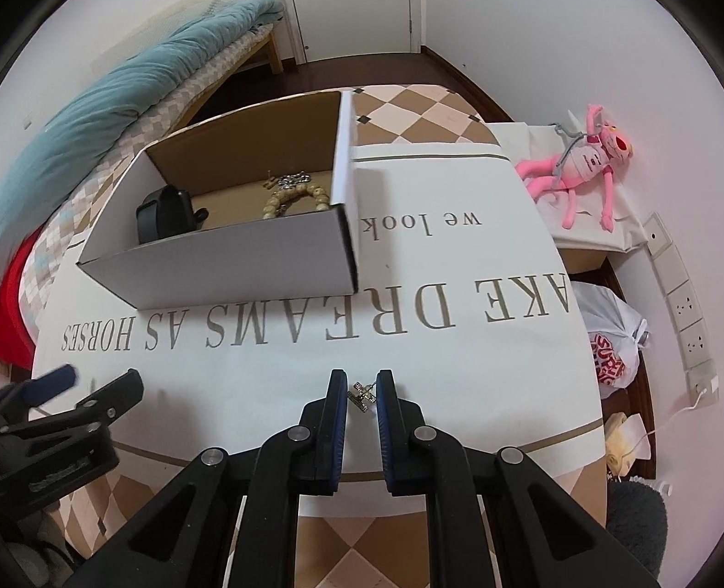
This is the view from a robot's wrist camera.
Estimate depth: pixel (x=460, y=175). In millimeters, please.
206 mm.

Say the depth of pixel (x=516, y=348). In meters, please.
0.14 m.

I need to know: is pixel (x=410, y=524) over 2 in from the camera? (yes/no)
Yes.

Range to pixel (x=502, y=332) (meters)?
0.15 m.

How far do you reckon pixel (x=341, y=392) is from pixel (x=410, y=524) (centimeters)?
8 cm.

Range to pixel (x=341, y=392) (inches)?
4 in.

